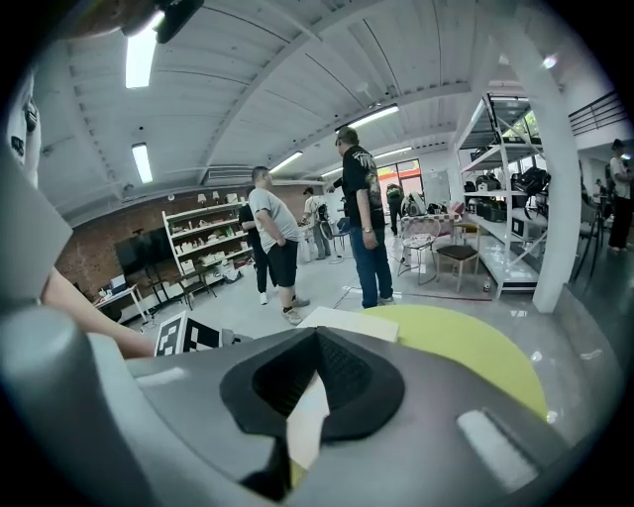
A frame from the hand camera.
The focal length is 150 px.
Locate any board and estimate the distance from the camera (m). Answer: (353, 323), 0.4 metres
